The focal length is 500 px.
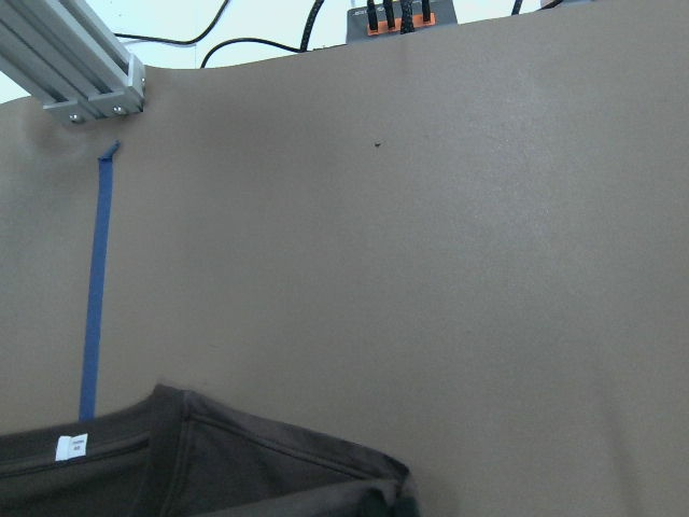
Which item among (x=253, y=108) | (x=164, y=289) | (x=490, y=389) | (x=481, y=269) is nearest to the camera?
(x=490, y=389)

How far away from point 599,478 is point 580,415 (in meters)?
0.03

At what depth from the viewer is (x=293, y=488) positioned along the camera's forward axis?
0.26m

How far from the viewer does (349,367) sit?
278mm

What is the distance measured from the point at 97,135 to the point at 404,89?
21.8cm

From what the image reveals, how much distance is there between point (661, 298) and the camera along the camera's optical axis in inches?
10.41

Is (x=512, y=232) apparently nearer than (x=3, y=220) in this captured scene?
Yes

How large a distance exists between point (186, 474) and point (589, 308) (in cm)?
23.7

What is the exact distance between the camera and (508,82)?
318mm

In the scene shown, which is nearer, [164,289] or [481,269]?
[481,269]

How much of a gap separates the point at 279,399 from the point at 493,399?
0.12 metres

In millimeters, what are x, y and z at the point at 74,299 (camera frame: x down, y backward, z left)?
(28, -318, 173)

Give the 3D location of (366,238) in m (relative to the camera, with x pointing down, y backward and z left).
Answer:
(-0.011, -0.301, -0.012)

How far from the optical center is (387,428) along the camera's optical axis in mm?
266

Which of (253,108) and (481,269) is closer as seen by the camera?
(481,269)

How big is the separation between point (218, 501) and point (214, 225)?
0.16m

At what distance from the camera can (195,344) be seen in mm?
296

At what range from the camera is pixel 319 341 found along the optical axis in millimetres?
284

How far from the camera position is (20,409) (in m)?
0.30

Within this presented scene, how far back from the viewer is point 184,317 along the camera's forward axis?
30.2 cm

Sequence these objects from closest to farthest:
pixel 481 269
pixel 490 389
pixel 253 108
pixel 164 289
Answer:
pixel 490 389
pixel 481 269
pixel 164 289
pixel 253 108

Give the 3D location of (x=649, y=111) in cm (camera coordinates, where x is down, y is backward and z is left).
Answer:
(-8.7, -29.6, -18.1)

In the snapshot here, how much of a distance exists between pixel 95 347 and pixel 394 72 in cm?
26.0
